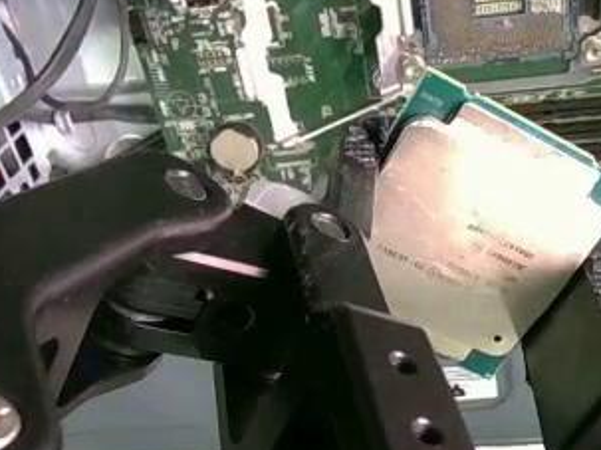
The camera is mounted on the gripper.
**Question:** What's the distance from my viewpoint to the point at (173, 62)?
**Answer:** The point at (173, 62) sits about 13.0 inches away.

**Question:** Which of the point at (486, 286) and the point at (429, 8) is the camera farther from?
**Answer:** I think the point at (429, 8).

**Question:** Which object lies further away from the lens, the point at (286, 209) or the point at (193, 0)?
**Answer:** The point at (193, 0) is more distant.

